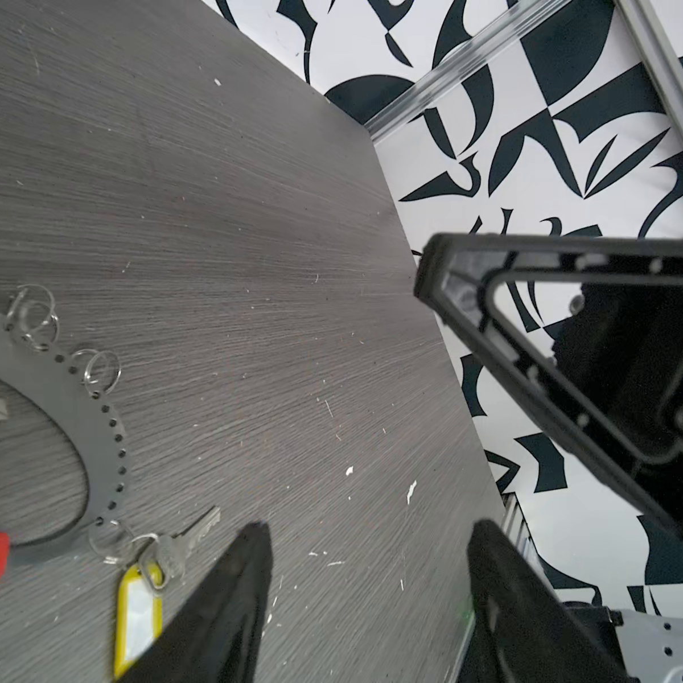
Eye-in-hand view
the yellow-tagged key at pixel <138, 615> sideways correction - 111 millimetres to the left
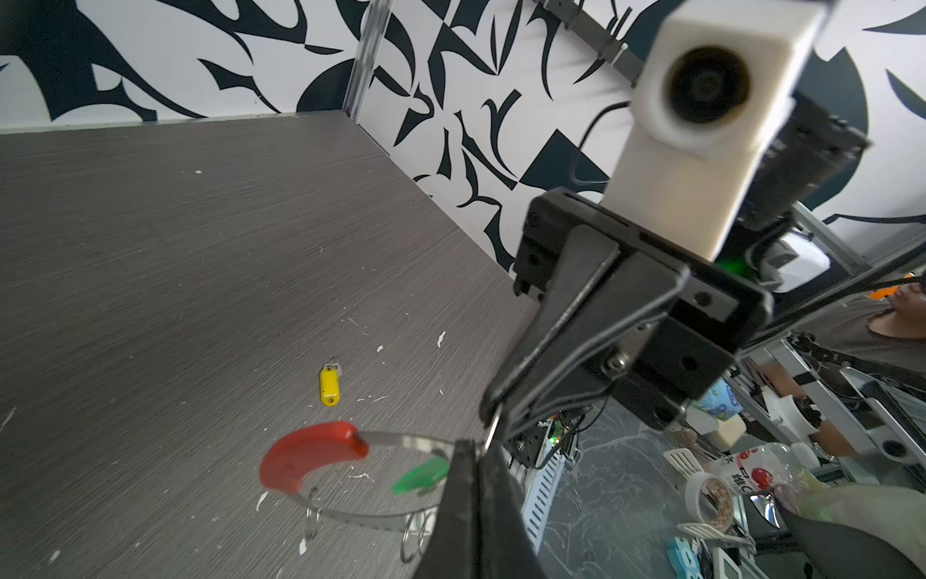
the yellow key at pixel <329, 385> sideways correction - 186 millimetres to the left
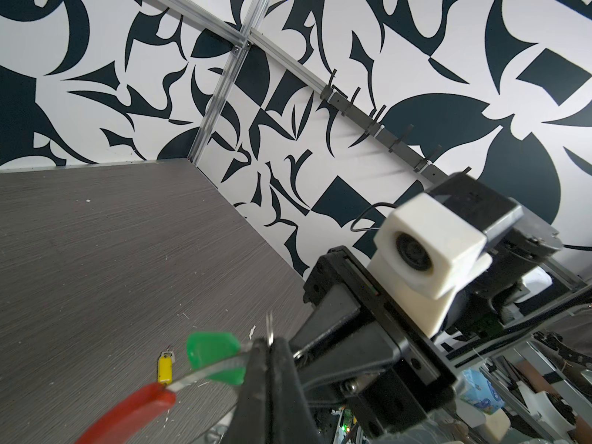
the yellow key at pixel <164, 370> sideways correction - 164 millimetres to the left
